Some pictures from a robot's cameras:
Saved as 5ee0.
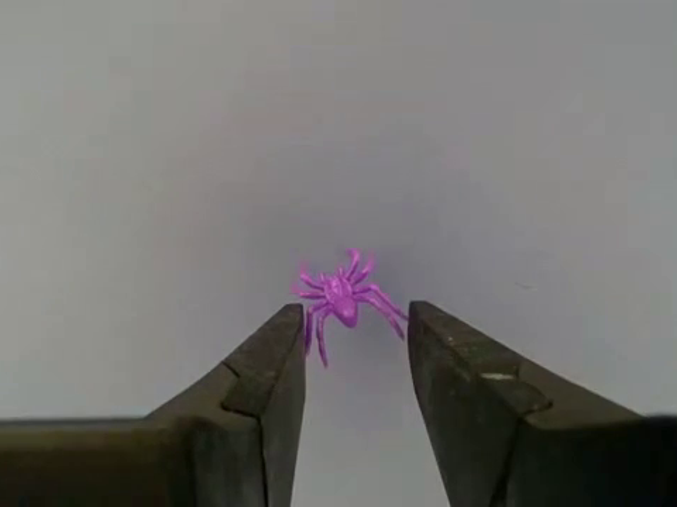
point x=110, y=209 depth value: 13.1 centimetres
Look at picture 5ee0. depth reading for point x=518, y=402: 6.3 centimetres
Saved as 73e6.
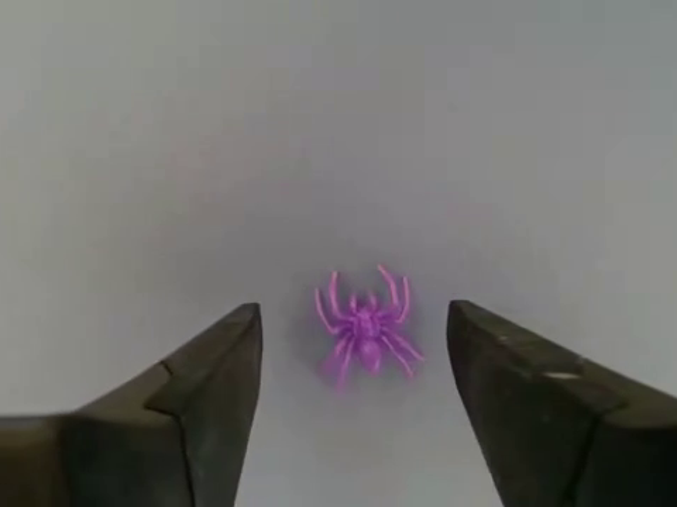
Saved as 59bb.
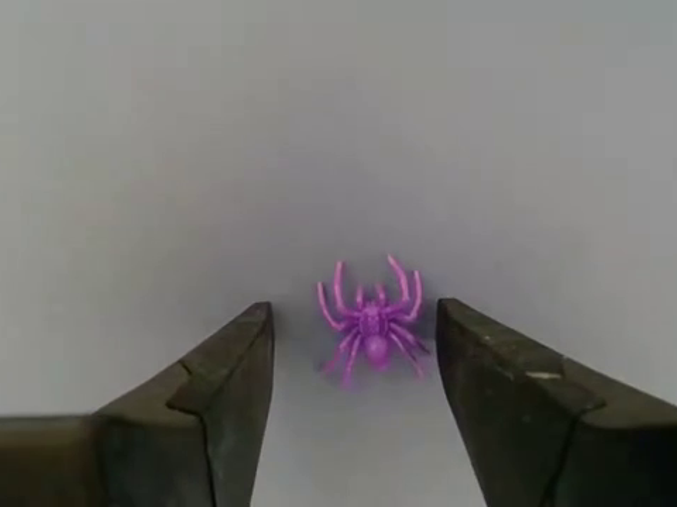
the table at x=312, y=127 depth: 10.3 centimetres
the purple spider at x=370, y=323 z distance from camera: 10.8 centimetres
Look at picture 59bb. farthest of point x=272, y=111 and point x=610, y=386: point x=272, y=111
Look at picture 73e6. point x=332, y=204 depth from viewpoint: 11.7 centimetres
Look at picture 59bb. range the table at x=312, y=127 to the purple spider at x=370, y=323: 4.7 centimetres
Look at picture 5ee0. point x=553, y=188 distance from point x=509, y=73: 3.3 centimetres
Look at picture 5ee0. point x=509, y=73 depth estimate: 12.5 centimetres
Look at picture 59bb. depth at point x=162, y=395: 6.3 centimetres
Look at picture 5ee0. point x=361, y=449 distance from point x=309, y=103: 10.0 centimetres
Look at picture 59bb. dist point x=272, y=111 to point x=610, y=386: 8.2 centimetres
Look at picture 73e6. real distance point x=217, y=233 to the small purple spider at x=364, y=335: 4.6 centimetres
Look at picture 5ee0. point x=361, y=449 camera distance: 13.3 centimetres
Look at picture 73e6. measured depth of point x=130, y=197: 11.4 centimetres
